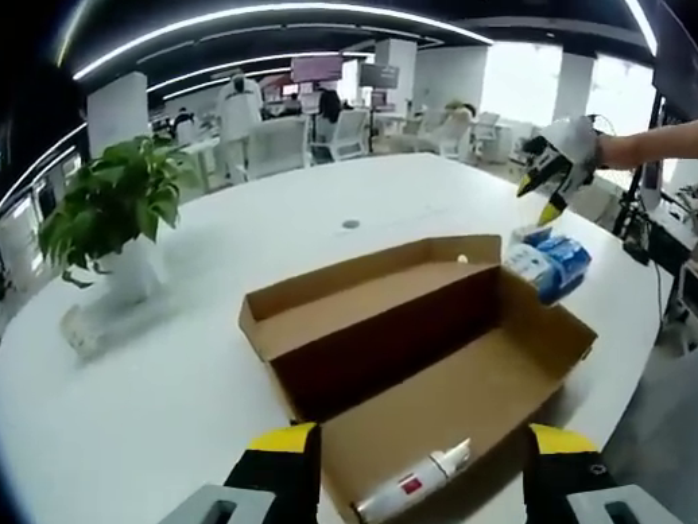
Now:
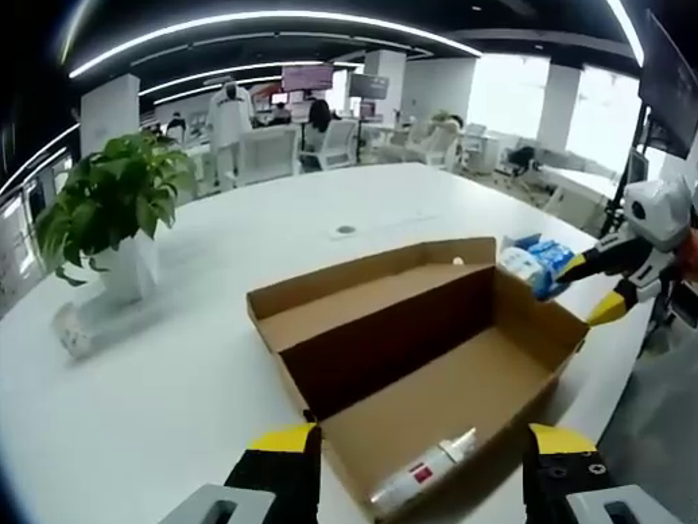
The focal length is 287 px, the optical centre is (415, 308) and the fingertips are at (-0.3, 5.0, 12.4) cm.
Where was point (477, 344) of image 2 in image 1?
[480, 346]
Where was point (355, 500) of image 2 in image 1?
[338, 510]
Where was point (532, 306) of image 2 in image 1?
[537, 310]
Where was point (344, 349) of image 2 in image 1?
[338, 355]
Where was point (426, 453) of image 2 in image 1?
[416, 464]
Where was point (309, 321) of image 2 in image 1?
[307, 324]
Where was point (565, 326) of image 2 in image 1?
[571, 333]
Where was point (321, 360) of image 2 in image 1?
[314, 366]
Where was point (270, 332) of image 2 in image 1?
[264, 337]
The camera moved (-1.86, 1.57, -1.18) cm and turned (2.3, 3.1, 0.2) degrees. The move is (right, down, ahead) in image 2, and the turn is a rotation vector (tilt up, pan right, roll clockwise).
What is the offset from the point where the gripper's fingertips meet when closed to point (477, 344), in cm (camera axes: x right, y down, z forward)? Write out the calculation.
Match in image 1: (480, 346)
Lens distortion: small
Corrected for the turn = (480, 346) rotated by (-2.3, -3.1, -0.2) degrees = (464, 357)
Shift in x = 464 - 477 = -13 px
Pixels from centre = 464 - 415 = 49 px
Depth = (focal length × move right - pixels from centre × move ahead) / shift = (287 × (-1.86) - 49 × (-1.18)) / (-13) = (-533.82 - (-57.82)) / (-13) = -476 / (-13) = 36.6 cm
Right of the camera ≈ 8.2 cm
Down from the camera ≈ 4.6 cm
Offset = (right, down, depth) - fingertips = (8.2, 4.6, 36.6) - (-0.3, 5.0, 12.4) = (8.5, -0.4, 24.2) cm
Would closing now pinch that exact spot? no
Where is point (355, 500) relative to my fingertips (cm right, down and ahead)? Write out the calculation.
Match in image 1: (338, 510)
Lens distortion: too large to triangulate
Depth by eye ≈ 20.0 cm
Right of the camera ≈ -5.1 cm
Down from the camera ≈ 16.3 cm
Offset = (right, down, depth) - fingertips = (-5.1, 16.3, 20.0) - (-0.3, 5.0, 12.4) = (-4.8, 11.3, 7.6) cm
Would closing now pinch that exact spot? no
